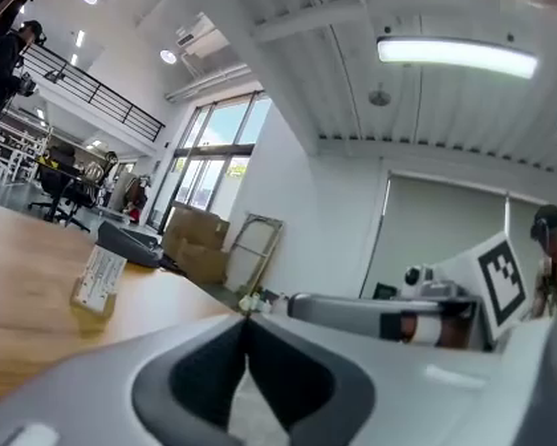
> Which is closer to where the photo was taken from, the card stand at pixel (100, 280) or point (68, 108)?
Closer: the card stand at pixel (100, 280)
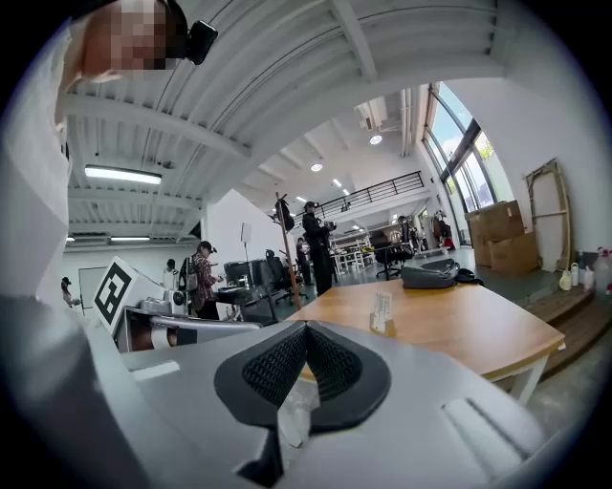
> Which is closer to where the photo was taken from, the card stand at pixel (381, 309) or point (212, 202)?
Closer: the card stand at pixel (381, 309)
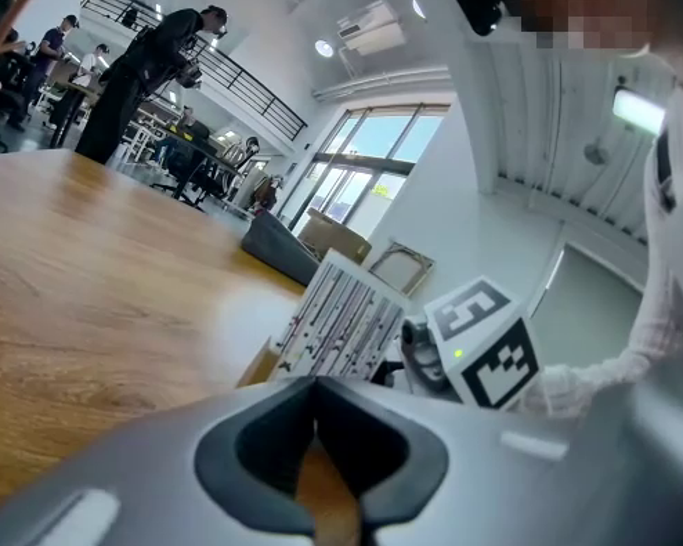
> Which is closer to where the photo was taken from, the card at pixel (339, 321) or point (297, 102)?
Closer: the card at pixel (339, 321)
